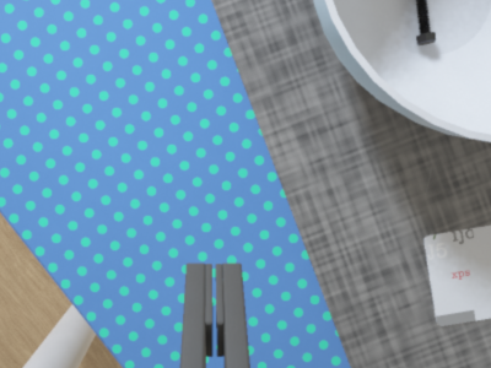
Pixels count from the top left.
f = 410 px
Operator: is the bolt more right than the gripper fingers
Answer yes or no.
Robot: yes
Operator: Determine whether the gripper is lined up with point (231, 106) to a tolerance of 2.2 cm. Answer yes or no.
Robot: yes
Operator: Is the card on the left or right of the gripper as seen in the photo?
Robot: right
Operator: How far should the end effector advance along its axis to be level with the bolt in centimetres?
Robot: 14.9 cm
